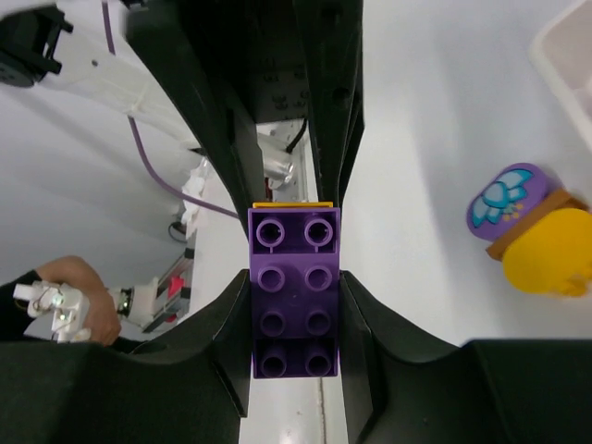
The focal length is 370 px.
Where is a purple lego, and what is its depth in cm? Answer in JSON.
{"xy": [292, 240], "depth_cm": 12.7}
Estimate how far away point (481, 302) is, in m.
0.287
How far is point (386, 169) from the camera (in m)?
0.416
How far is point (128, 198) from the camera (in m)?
1.337
